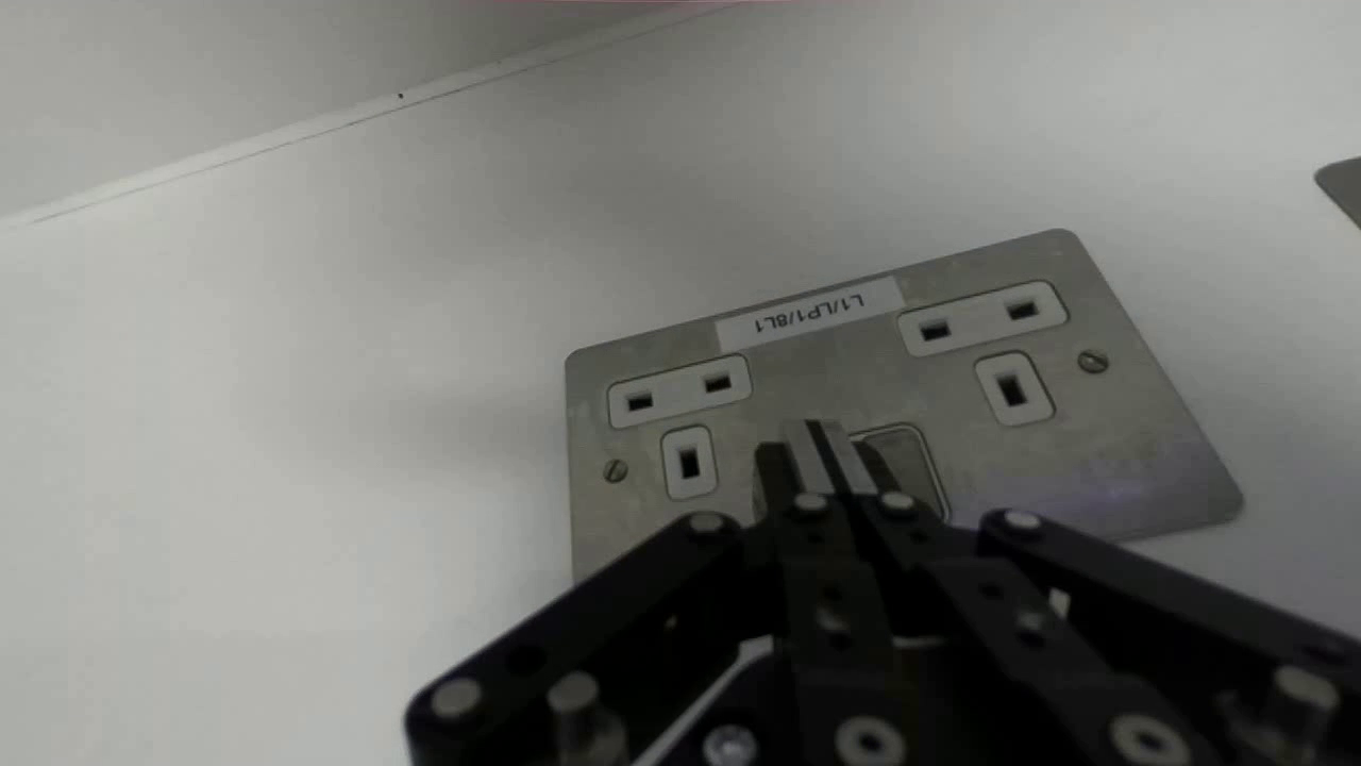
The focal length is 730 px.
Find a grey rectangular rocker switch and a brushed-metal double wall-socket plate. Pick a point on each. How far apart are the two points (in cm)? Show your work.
Grey rectangular rocker switch: pixel (910, 460), depth ≈ 17.2 cm
Brushed-metal double wall-socket plate: pixel (830, 373), depth ≈ 19.0 cm
Gap across the image ≈ 2.5 cm
Depth gap = 19.0 - 17.2 = 1.8 cm
Straight-line distance = √(gap across the image² + depth gap²) = √(2.5² + 1.8²) = 3.1 cm
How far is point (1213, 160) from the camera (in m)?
0.199
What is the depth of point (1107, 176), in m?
0.205
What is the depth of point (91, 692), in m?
0.195
